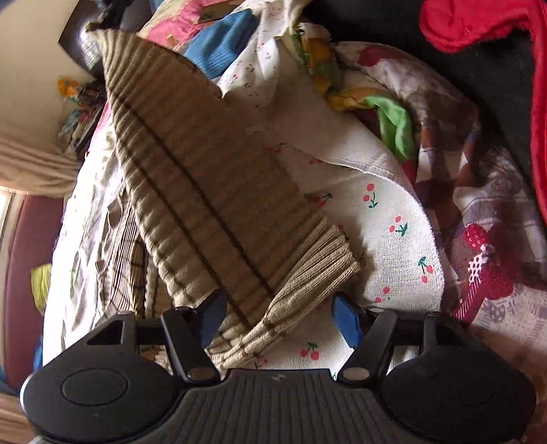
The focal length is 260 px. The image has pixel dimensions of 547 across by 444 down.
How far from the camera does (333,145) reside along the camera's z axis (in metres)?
0.196

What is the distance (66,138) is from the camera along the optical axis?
153.8 cm

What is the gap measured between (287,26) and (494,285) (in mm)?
320

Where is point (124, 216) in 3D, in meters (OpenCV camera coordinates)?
(-0.273, -0.014, 0.426)

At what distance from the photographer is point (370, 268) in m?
0.132

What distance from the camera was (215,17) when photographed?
1.840ft

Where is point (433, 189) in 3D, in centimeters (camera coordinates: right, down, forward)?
(8.7, -1.9, 12.5)

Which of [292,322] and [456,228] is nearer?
[456,228]

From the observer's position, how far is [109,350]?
60 mm

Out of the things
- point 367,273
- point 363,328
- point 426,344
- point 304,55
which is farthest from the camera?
point 304,55

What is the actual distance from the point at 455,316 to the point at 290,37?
1.031ft

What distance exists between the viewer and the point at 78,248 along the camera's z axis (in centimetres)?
55.8

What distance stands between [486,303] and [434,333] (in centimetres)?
2.7

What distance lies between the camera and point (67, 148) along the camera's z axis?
1.509 m

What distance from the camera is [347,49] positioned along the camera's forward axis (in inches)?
8.73

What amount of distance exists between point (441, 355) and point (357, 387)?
2.7 centimetres

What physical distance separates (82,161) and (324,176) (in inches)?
80.89

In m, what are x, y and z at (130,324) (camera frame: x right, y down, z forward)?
(-0.051, 0.036, 0.078)

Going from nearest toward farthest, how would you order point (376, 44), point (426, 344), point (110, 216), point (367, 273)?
1. point (426, 344)
2. point (367, 273)
3. point (376, 44)
4. point (110, 216)

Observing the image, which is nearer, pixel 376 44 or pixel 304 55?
pixel 376 44

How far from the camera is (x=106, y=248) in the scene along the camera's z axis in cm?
42.4

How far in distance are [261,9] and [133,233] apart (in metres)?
0.486

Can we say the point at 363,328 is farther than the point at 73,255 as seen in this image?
No
